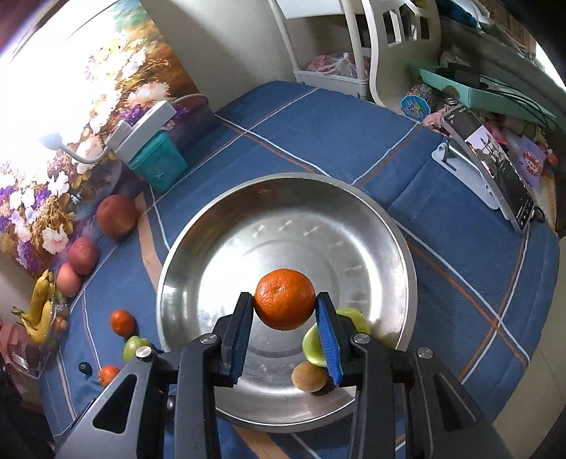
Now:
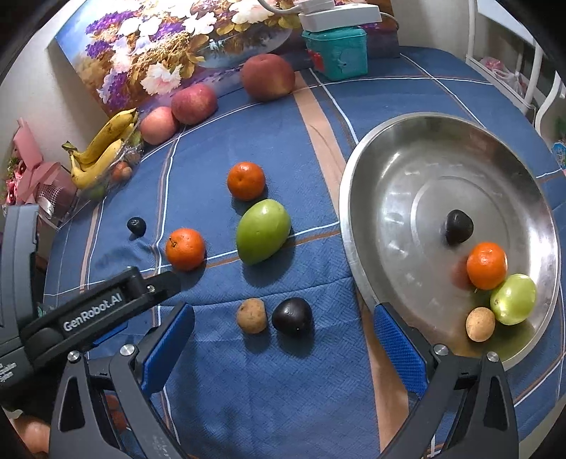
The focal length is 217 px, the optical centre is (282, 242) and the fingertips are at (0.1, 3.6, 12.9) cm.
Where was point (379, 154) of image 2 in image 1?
[179, 273]
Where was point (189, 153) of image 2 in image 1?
[93, 302]
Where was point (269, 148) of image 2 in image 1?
[129, 289]
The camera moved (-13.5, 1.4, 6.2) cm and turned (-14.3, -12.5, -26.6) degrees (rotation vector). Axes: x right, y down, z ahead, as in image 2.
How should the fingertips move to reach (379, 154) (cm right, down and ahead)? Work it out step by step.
In image 1: (179, 273)
Lens distortion: too large to triangulate
Estimated depth ≈ 16.4 cm
Right of the camera ≈ 8.4 cm
Down from the camera ≈ -7.7 cm
From the fingertips = (right, down, depth) - fingertips = (8.4, -7.7, 16.4) - (0.1, 3.6, 12.9) = (8.3, -11.3, 3.5) cm
Between the fingers? no
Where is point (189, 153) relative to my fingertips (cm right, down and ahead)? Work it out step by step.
In image 1: (93, 302)
Lens distortion: too large to triangulate
Estimated depth ≈ 26.8 cm
Right of the camera ≈ -13.1 cm
Down from the camera ≈ -12.7 cm
From the fingertips = (right, down, depth) - fingertips = (-13.1, -12.7, 26.8) - (0.1, 3.6, 12.9) = (-13.2, -16.3, 13.9) cm
Between the fingers? no
